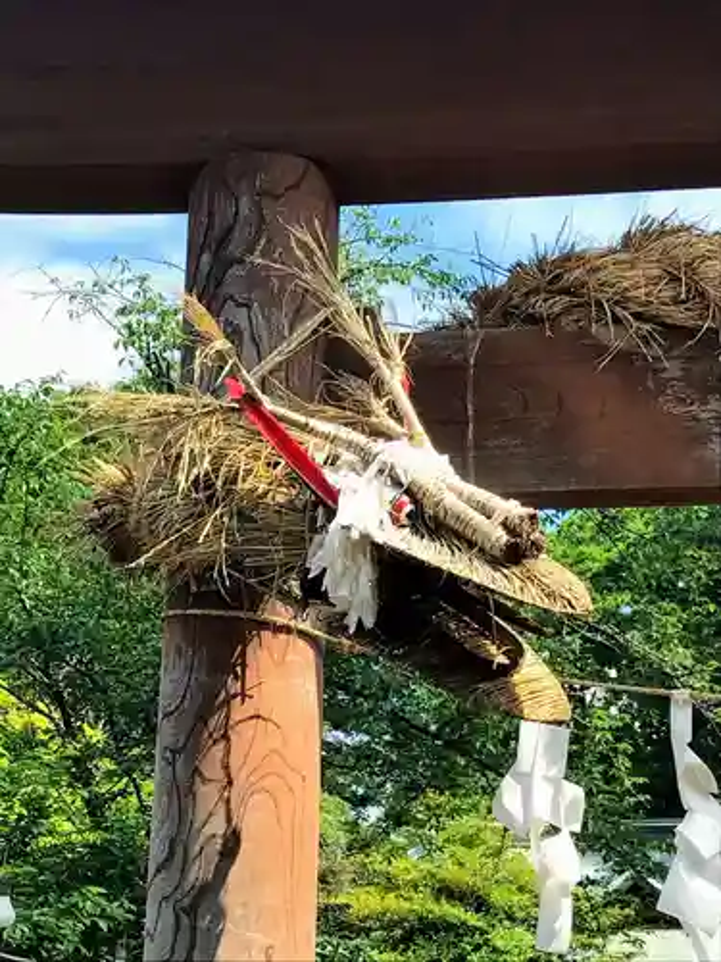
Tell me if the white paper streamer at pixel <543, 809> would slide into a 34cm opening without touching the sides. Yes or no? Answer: Yes
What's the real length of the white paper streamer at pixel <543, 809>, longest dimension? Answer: Around 42cm long.
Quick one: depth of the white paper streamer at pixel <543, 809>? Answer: The white paper streamer at pixel <543, 809> sits about 338cm away.
